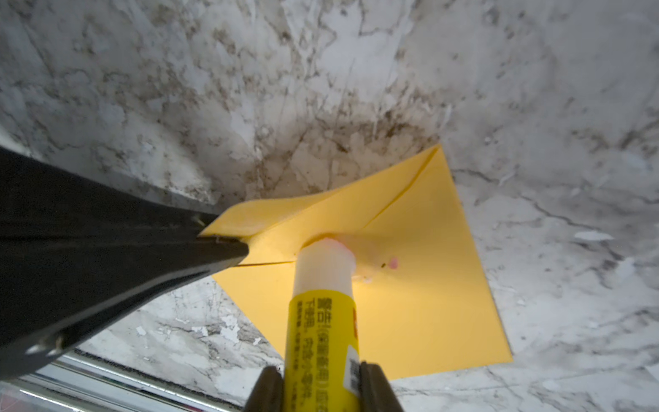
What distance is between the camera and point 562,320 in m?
0.125

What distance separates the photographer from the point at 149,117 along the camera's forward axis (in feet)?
0.331

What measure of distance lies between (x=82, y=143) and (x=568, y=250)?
0.190 meters

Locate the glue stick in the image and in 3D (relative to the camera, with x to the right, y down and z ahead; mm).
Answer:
(320, 322), at (-3, 29, 75)

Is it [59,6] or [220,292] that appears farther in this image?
[220,292]

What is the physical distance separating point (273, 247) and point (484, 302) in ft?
0.300

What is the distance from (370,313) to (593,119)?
99 millimetres

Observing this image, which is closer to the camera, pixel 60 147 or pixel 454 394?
pixel 60 147

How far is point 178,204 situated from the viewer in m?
0.117

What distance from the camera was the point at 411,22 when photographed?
3.23 inches

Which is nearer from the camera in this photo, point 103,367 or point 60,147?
point 60,147

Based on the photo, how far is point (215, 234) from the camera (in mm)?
93

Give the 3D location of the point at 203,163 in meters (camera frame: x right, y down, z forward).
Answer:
(-0.049, -0.015, 0.107)

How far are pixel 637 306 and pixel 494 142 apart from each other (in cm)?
9.3

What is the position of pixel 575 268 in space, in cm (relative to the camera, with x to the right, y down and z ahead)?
(9.3, 2.3, 11.2)

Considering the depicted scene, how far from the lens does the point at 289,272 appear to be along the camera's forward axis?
11.6 centimetres

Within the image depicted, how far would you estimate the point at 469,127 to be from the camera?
0.305 ft

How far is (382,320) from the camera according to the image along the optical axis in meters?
0.131
